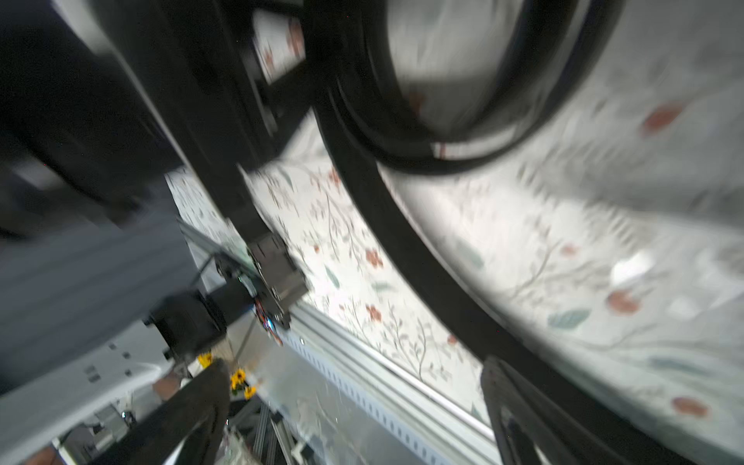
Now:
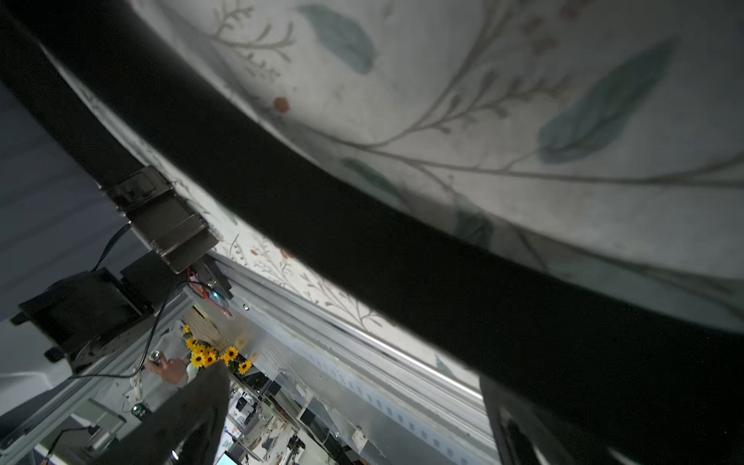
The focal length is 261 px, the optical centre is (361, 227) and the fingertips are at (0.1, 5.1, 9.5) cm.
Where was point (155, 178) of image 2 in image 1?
[278, 241]
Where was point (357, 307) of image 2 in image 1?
[421, 361]
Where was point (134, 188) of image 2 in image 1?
[265, 247]
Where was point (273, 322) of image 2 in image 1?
[325, 357]
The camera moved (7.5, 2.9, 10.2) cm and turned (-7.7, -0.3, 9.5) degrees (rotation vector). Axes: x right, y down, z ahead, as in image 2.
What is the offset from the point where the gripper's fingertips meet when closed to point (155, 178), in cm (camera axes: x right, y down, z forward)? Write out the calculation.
In image 1: (278, 241)
Lens distortion: small
Corrected for the turn = (278, 241) rotated by (7.7, 0.3, -9.5) degrees = (280, 219)
Shift in x = 280 - 155 = 125 px
Pixels from centre = 280 - 361 = -81 px
Depth = (focal length * move right - pixels from centre * move ahead) / shift = (261 * 7.5 - (-81) * 10.2) / 125 = (1957.5 - (-826.2)) / 125 = 2783.7 / 125 = 22.3 cm
Right of the camera ~ -17.5 cm
Down from the camera ~ -3.9 cm
From the fingertips = (right, down, depth) - fingertips = (-17.5, -3.9, 22.3) - (0.1, 5.1, 9.5) = (-17.6, -9.0, 12.8) cm
Would the fingertips close on that exact spot? no
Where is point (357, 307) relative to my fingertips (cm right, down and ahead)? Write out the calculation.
In image 1: (421, 361)
Lens distortion: small
Corrected for the turn = (421, 361) rotated by (7.7, 0.3, -9.5) degrees = (437, 309)
Shift in x = 437 - 357 = 80 px
Pixels from centre = 437 - 361 = 76 px
Depth = (focal length * move right - pixels from centre * move ahead) / shift = (261 * 7.5 - 76 * 10.2) / 80 = (1957.5 - 775.2) / 80 = 1182.3 / 80 = 14.8 cm
Right of the camera ~ -0.2 cm
Down from the camera ~ 4.2 cm
From the fingertips = (right, down, depth) - fingertips = (-0.2, 4.2, 14.8) - (0.1, 5.1, 9.5) = (-0.3, -0.9, 5.3) cm
Would the fingertips close on that exact spot? no
